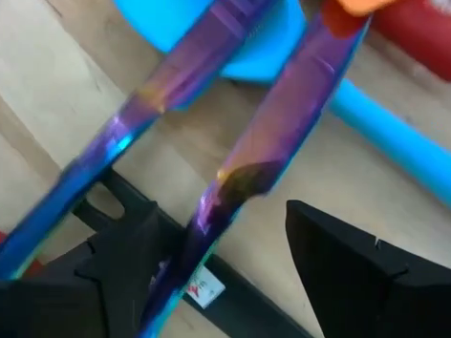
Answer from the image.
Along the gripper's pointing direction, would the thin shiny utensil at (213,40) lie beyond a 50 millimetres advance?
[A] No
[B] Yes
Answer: A
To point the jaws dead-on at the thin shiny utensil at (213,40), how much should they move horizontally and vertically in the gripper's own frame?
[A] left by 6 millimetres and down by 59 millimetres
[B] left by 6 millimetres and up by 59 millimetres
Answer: B
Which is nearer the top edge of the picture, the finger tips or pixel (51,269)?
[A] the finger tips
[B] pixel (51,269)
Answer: A
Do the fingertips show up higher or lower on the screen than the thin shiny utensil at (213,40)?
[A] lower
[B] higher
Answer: A
